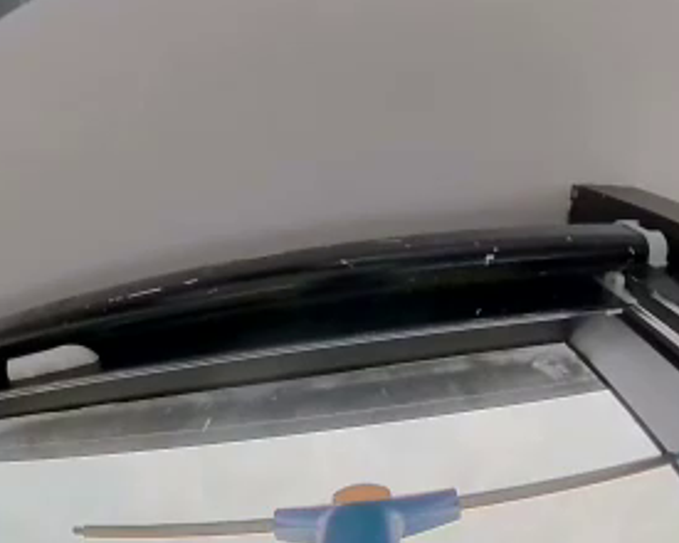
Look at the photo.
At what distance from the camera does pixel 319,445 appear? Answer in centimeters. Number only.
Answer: 20.9
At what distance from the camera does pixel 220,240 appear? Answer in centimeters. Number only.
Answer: 35.5
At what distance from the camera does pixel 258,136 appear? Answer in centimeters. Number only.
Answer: 32.2
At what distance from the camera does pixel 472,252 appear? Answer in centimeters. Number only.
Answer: 21.5
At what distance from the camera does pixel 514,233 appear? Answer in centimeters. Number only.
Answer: 22.5
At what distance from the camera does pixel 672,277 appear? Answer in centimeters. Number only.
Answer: 19.9
